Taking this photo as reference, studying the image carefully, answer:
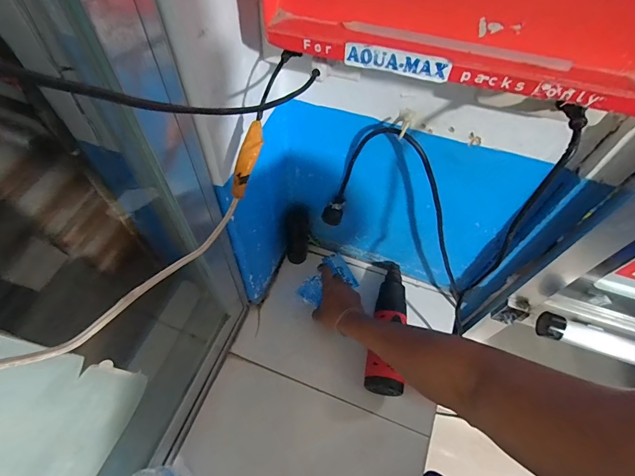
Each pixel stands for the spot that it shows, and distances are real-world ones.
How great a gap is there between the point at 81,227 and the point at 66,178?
0.332 ft

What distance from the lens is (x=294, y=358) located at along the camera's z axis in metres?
0.70

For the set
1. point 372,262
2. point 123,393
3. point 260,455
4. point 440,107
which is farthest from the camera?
point 372,262

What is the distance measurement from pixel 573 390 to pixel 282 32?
0.39 meters

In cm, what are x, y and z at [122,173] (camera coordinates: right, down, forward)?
(-30.4, -9.9, 53.7)

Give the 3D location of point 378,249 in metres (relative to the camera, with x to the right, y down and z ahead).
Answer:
(0.132, 0.028, 0.787)

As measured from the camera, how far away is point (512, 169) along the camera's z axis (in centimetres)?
51.0

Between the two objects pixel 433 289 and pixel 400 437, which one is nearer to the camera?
pixel 400 437

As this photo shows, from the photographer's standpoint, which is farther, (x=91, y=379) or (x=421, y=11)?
(x=91, y=379)

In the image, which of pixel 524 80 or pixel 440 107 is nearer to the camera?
pixel 524 80

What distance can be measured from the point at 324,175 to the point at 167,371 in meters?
0.51

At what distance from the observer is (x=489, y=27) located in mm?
289

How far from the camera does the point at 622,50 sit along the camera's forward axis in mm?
275

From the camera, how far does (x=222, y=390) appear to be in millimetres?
666

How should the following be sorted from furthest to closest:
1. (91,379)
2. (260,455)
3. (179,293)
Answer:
1. (179,293)
2. (260,455)
3. (91,379)

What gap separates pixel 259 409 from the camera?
66.8 centimetres

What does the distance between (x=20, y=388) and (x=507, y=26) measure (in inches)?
18.55

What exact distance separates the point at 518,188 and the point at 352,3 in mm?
356

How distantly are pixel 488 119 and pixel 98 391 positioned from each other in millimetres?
560

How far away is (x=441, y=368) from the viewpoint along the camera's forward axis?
442 mm

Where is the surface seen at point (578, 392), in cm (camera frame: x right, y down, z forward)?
(20.4, 12.2, 28.7)

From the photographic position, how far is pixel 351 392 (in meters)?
0.67

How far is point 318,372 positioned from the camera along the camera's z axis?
2.272ft
